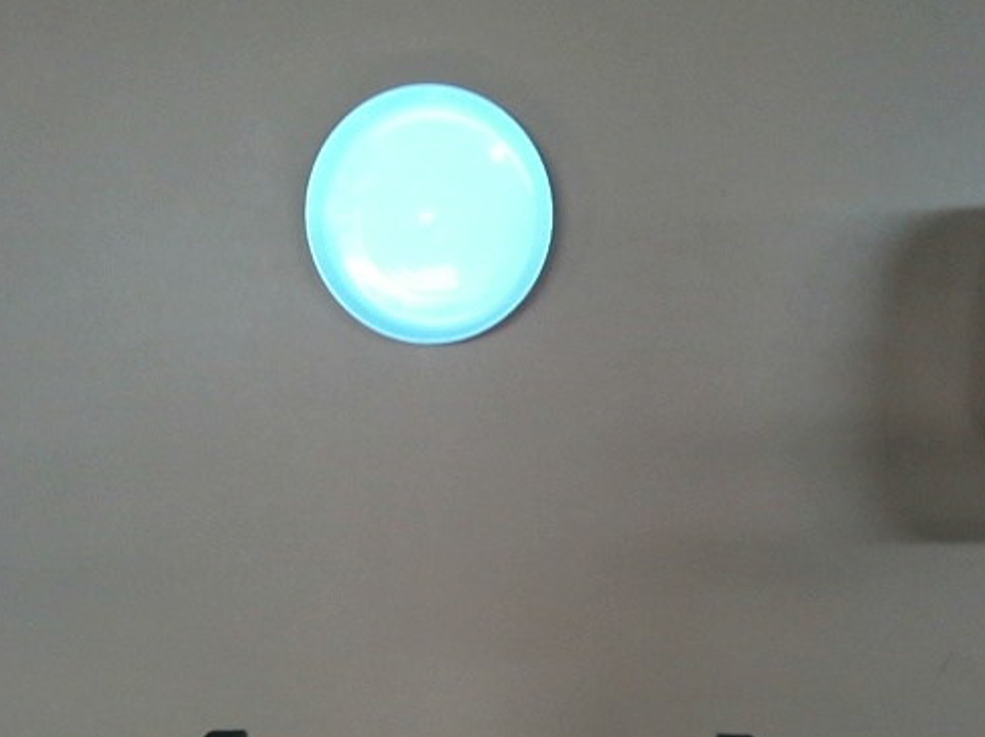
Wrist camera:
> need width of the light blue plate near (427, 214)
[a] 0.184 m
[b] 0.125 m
[a] 0.184 m
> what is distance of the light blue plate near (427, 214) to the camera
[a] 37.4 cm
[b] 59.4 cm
[b] 59.4 cm
